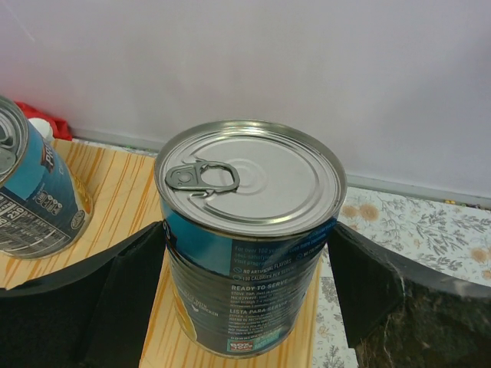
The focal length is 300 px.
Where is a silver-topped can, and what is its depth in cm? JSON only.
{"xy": [253, 191], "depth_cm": 11.6}
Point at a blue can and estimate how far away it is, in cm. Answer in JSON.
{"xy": [47, 211], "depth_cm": 20.7}
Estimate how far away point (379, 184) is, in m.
0.655
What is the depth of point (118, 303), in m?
0.093
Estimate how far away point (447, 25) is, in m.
0.370
